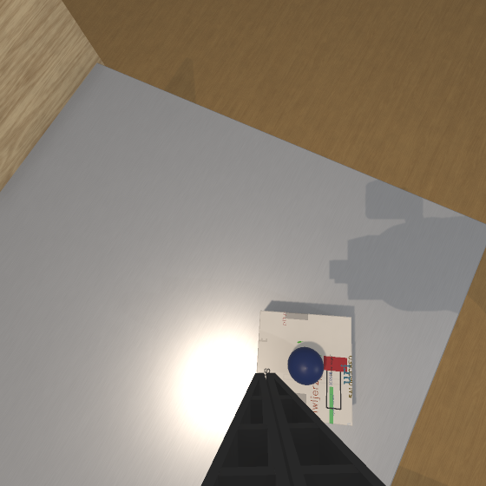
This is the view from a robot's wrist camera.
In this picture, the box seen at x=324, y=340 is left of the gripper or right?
right
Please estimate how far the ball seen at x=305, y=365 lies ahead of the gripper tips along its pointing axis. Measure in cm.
19.9
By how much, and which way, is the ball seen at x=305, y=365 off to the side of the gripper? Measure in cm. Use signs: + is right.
6.0
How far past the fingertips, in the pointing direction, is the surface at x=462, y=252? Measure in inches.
12.0
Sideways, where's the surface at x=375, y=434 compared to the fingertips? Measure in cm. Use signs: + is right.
16.3
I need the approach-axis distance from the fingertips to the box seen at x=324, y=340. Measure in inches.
9.5
